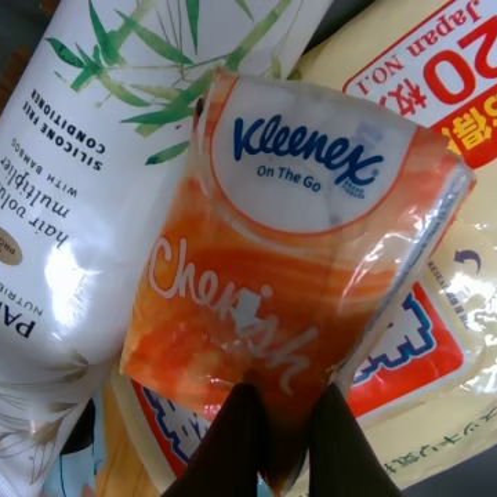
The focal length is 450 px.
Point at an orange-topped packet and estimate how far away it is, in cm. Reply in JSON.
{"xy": [323, 188], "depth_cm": 7.3}
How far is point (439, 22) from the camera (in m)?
0.099
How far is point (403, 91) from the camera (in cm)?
10.1
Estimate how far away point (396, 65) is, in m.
0.101
